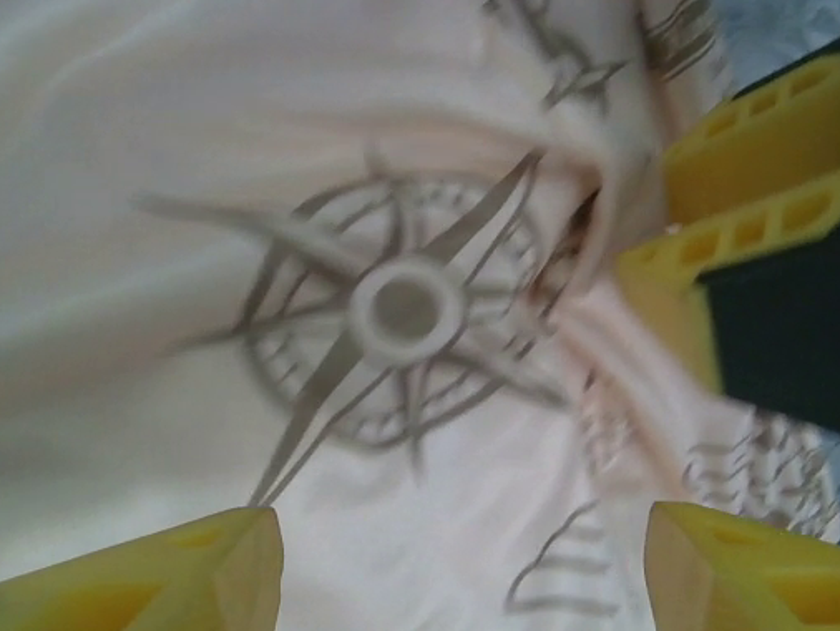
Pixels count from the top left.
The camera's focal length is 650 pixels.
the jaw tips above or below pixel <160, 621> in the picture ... above
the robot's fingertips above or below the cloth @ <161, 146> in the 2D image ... below
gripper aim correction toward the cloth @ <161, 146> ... 7 centimeters left and 4 centimeters up
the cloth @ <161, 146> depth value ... 15 centimeters
